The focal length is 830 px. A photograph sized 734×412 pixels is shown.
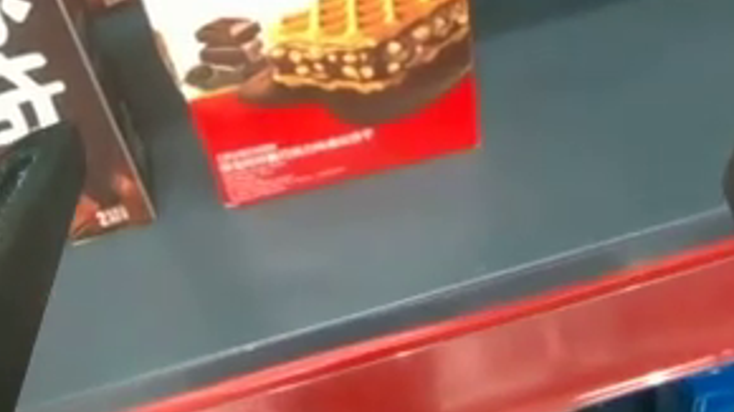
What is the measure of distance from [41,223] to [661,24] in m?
0.304

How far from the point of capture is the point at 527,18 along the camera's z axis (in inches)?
14.43

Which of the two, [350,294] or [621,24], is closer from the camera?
[350,294]

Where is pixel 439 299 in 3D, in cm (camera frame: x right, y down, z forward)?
(2.2, 2.9, 25.9)

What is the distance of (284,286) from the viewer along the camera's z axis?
0.890 ft

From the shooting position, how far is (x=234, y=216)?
300 mm

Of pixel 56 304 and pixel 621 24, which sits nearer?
pixel 56 304

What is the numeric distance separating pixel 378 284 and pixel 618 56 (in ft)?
0.483

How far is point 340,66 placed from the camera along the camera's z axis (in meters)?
0.271

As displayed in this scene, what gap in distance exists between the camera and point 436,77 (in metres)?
0.283

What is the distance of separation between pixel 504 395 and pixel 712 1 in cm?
20.2

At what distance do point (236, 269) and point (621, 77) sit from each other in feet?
0.547

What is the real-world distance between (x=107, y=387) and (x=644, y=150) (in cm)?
19.7

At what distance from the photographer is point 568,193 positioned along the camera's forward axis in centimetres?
28.4

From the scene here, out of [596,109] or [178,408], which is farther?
[596,109]

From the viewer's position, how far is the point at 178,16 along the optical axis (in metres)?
0.251

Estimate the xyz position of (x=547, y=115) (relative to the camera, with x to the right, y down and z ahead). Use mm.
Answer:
(68, -35, 316)

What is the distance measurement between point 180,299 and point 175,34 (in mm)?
87

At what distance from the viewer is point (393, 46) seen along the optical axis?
27.1cm

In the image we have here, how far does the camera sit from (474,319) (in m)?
0.254

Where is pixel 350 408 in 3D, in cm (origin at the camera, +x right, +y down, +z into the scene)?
(-0.5, 6.2, 25.4)
